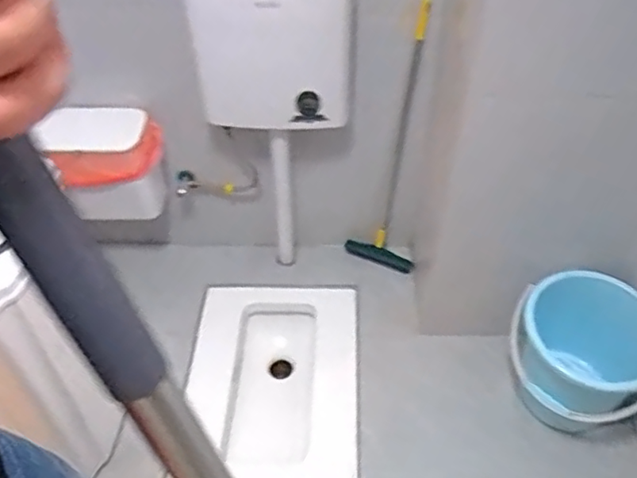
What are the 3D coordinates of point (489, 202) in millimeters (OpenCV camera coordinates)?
(433, -93, 1438)

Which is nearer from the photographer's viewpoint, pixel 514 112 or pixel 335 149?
pixel 514 112

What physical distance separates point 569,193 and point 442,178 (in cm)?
32.5

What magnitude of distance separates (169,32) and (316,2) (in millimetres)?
342

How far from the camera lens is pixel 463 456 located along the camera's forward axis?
55.54 inches

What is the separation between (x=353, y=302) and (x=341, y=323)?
70 mm

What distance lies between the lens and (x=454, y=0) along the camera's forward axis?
1162mm

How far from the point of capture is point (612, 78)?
3.416ft

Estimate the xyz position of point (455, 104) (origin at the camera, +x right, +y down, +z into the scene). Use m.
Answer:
(0.313, -0.306, 1.287)

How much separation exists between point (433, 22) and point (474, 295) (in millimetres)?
761

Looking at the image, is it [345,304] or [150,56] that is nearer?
[150,56]

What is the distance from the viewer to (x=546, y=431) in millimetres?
1386

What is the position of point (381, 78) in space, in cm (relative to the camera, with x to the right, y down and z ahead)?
(15.5, -39.2, 139.4)

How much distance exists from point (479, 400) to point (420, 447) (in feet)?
0.638

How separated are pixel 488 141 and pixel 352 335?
0.676 metres

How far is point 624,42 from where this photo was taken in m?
0.977

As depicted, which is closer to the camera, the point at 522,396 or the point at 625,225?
the point at 625,225

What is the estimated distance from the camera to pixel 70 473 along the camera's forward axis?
0.725 meters

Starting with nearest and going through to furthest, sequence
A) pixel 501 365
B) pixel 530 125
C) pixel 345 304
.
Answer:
pixel 530 125
pixel 501 365
pixel 345 304

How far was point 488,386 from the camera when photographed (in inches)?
58.82

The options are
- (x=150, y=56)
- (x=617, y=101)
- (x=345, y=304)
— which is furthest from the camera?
(x=345, y=304)

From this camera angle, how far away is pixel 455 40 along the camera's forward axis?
119.7 centimetres

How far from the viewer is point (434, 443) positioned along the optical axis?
4.744 feet
